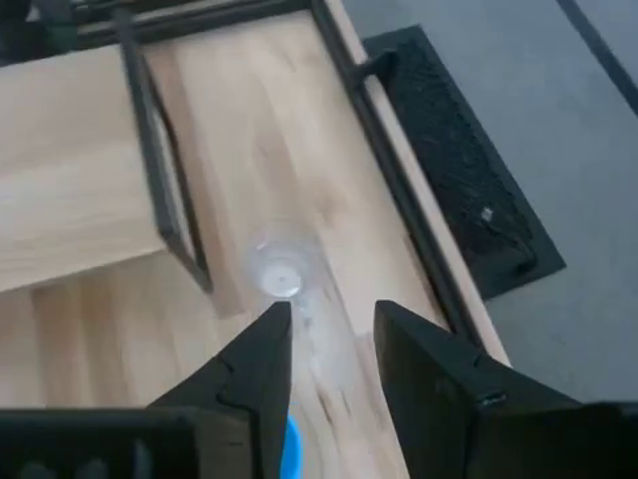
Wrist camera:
does the small cup fall within 24 in of gripper tips yes
